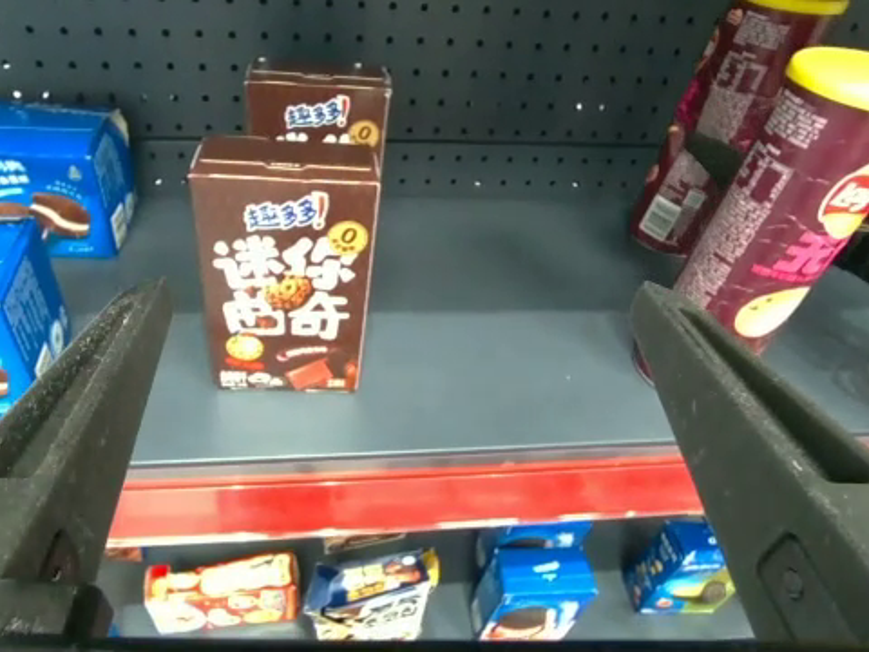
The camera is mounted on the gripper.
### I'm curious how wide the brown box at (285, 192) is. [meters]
0.088 meters

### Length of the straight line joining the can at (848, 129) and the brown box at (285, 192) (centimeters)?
26.7 centimeters

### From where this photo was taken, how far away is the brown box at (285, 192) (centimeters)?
28.2 centimeters

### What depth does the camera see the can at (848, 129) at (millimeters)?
275 millimeters

